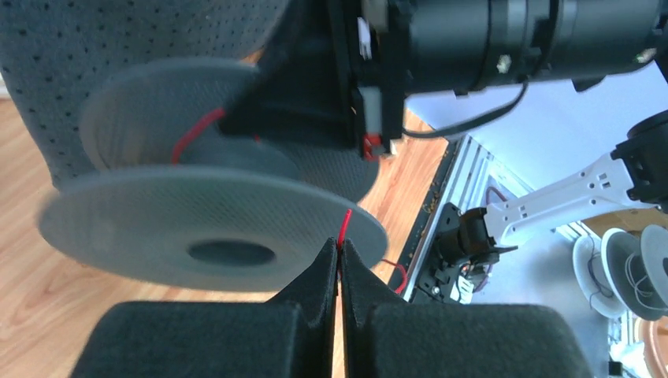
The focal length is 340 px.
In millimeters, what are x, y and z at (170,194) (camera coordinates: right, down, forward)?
(-71, 1, 143)

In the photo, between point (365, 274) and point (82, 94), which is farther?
point (82, 94)

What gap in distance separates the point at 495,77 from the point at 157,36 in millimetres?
305

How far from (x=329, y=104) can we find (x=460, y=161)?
0.663 m

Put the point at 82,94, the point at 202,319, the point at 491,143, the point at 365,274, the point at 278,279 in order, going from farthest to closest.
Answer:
1. the point at 491,143
2. the point at 82,94
3. the point at 278,279
4. the point at 365,274
5. the point at 202,319

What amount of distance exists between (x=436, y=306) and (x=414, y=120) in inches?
29.79

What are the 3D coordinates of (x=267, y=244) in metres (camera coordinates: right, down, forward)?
(-0.041, 0.030, 0.194)

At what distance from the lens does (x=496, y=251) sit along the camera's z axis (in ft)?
1.712

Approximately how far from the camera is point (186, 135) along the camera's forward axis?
0.200m

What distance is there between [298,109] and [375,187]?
471 millimetres

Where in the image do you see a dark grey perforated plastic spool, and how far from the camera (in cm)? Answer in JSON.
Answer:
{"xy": [213, 228], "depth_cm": 17.1}

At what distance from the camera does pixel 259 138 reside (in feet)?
0.667

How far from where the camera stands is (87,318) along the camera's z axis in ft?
1.266

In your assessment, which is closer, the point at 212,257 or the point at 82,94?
the point at 212,257

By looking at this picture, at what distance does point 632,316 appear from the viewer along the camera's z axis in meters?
0.820

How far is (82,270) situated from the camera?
0.400 m

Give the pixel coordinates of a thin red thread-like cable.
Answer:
[344,227]

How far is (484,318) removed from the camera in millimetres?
32

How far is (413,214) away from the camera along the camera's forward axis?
65.1 cm
